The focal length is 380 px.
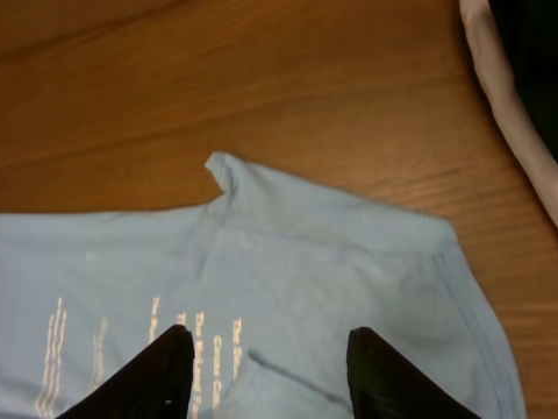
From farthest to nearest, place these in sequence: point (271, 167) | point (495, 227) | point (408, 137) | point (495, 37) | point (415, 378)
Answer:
point (271, 167) → point (408, 137) → point (495, 227) → point (495, 37) → point (415, 378)

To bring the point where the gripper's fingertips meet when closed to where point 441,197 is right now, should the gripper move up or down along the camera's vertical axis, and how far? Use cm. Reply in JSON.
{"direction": "up", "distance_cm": 4.5}

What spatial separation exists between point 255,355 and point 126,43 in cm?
39.4

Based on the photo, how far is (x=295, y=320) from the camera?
0.345 metres

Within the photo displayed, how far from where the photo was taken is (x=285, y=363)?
341 mm

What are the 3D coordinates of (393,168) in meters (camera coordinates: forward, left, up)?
(0.348, -0.105, 0.038)

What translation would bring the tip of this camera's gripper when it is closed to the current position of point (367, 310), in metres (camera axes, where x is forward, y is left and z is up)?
(0.236, -0.080, -0.053)

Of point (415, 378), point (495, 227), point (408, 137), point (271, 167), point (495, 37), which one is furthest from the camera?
point (271, 167)

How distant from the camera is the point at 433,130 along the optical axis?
0.345 m

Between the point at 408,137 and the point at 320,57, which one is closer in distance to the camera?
the point at 408,137

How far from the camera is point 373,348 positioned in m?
0.078

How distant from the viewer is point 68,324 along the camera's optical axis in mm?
405

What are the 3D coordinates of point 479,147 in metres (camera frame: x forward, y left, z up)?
(0.332, -0.175, 0.054)

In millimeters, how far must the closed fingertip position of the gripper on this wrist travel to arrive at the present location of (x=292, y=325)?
261

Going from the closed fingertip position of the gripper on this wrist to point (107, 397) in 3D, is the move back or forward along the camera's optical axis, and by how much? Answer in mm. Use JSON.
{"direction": "back", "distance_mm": 36}

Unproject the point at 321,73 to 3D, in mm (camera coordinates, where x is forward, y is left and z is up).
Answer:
(383, -43, 137)

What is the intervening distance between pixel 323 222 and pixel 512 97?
0.586 ft

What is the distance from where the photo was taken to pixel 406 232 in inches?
13.15

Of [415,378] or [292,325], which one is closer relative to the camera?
[415,378]

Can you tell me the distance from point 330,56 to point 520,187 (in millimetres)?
213

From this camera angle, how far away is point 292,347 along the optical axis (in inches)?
13.45

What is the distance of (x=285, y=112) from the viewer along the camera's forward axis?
385 millimetres

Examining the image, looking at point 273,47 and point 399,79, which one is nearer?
point 399,79

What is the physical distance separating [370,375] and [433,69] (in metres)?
0.347

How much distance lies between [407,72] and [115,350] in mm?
403

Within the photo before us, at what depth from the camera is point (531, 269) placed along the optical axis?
30.6cm

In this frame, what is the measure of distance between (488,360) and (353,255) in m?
0.132
